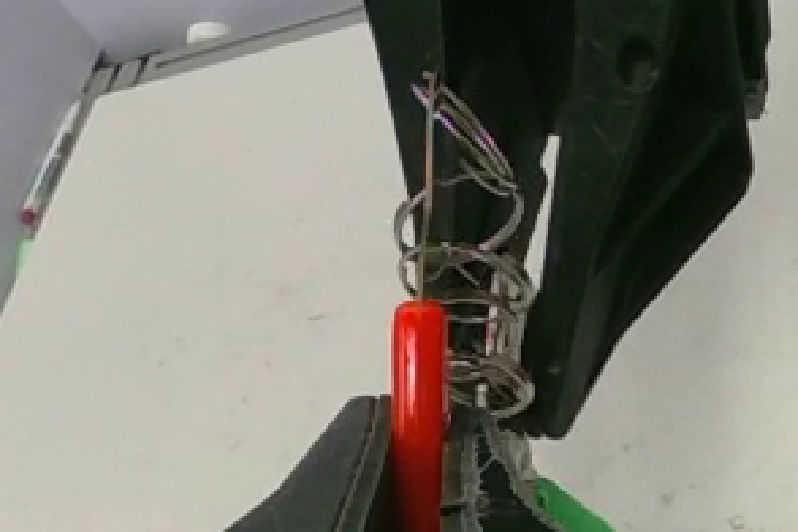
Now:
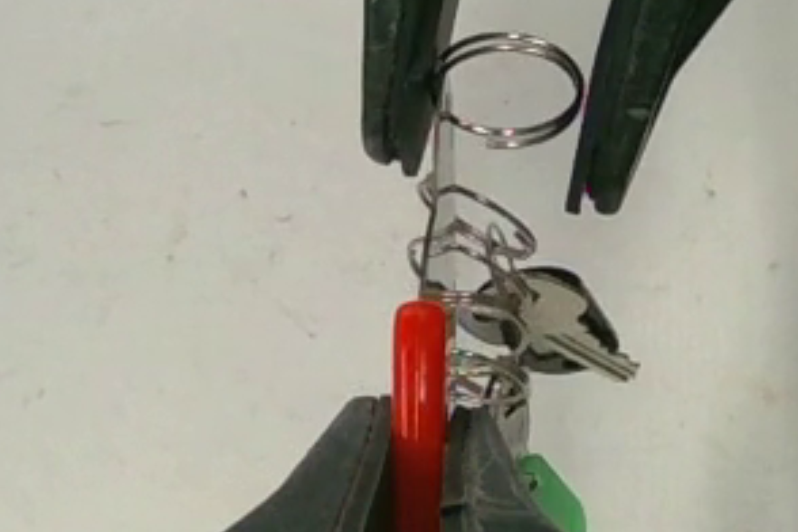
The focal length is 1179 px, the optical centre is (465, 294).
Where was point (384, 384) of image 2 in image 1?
out of view
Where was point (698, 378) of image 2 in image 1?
out of view
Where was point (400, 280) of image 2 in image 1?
[579, 459]
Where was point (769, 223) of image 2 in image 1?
out of view
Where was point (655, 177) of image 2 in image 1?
out of view
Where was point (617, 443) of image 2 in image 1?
out of view
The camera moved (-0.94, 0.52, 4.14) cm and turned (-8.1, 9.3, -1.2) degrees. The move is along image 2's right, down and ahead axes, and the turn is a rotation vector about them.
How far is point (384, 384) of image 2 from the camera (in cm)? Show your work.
Same point in image 1: out of view, so can't triangulate
Estimated depth ≈ 49.2 cm
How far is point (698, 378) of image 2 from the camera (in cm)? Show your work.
Same point in image 1: out of view, so can't triangulate
Estimated depth ≈ 45.1 cm
